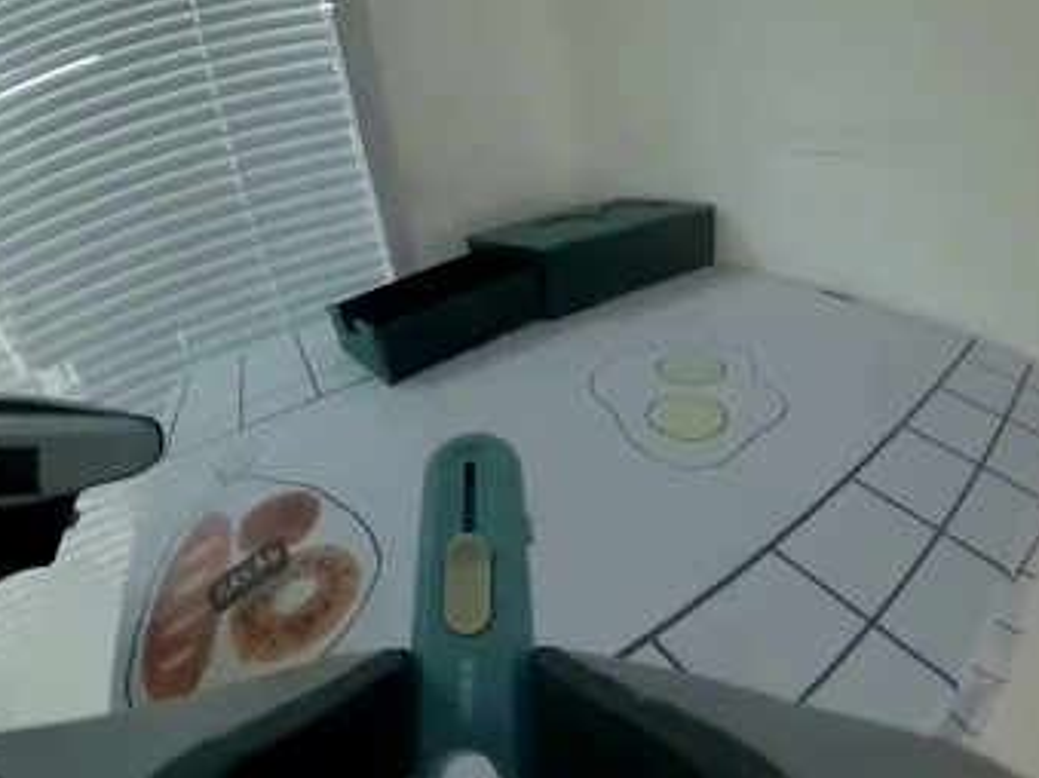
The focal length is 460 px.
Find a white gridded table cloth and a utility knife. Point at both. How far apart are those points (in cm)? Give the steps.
White gridded table cloth: pixel (838, 497), depth ≈ 18.2 cm
Utility knife: pixel (464, 555), depth ≈ 10.6 cm
Difference across the image ≈ 17.1 cm
Depth difference = 18.2 − 10.6 = 7.6 cm
Total distance = √(difference across the image² + depth difference²) = √(17.1² + 7.6²) = 18.7 cm
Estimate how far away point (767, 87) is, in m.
0.33
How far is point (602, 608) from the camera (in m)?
0.17
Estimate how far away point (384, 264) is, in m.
0.59
